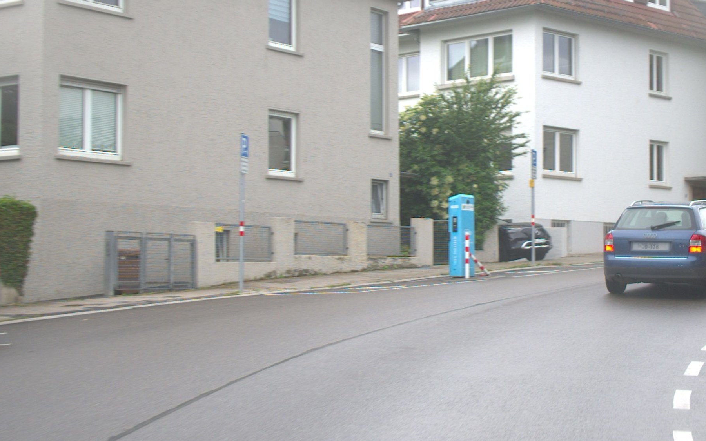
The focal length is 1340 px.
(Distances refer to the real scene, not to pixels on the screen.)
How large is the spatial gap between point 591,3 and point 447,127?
311 inches

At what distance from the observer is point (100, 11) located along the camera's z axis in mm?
26752

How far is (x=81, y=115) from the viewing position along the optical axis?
2665 centimetres

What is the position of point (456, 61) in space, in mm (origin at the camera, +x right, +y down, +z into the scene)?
(3348, -5096, 43234)

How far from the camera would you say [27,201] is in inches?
883

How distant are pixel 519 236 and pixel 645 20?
10.4 meters

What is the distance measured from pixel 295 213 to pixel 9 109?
7.50 meters

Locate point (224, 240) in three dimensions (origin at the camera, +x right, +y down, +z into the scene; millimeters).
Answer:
(-2668, 411, 27862)

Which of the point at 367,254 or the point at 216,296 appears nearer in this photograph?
the point at 216,296

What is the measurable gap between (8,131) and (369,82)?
34.0 feet

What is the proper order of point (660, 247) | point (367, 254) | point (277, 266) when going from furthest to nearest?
point (367, 254) → point (277, 266) → point (660, 247)

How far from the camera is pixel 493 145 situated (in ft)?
118

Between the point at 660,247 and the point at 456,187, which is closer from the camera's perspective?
the point at 660,247

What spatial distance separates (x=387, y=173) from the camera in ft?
113

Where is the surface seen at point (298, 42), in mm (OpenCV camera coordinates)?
(-1305, -4240, 32199)

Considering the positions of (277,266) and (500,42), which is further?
(500,42)

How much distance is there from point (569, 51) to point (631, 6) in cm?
345

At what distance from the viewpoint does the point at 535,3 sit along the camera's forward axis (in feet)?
132

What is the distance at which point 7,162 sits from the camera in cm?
2655

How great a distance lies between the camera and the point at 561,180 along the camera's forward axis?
40671 millimetres

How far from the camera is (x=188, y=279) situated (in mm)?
28667

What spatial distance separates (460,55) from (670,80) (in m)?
7.48

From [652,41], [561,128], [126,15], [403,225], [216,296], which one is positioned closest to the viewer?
[216,296]
